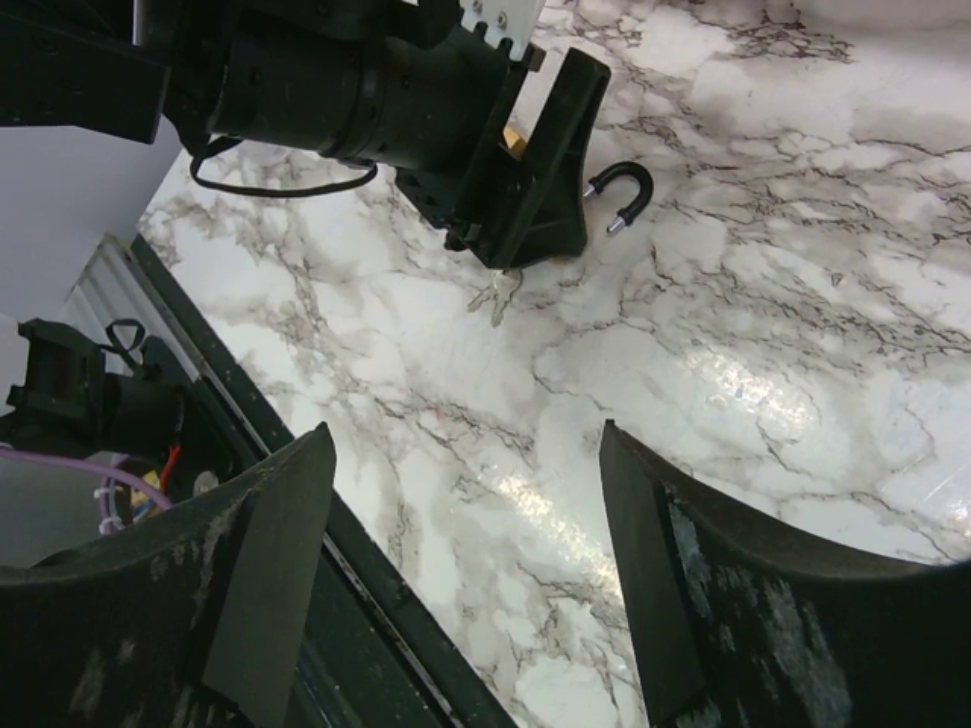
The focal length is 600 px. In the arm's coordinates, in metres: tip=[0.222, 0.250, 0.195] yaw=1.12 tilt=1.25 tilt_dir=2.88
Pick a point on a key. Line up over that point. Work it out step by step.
Key: at (507, 281)
Where the gripper would land: (657, 506)
Offset right in the picture ≈ -0.079 m
Offset up in the picture ≈ 0.144 m
Picture right, in the arm's axes = (cos(yaw), sin(yaw)) = (cos(1.12), sin(1.12)) = (0.436, 0.900)
Picture up, in the arm's axes = (-sin(yaw), cos(yaw)) = (-0.900, 0.436)
Move = offset right * picture right + offset up * picture up = -0.079 * (0.436, 0.900) + 0.144 * (-0.900, 0.436) = (-0.164, -0.008) m
Goal = tip + move = (0.222, 0.250) + (-0.164, -0.008) = (0.058, 0.242) m
Length of the move = sqrt((-0.164)^2 + (-0.008)^2) = 0.164 m
Lined up before moving (within 0.02 m)? 0.164 >= 0.02, so no
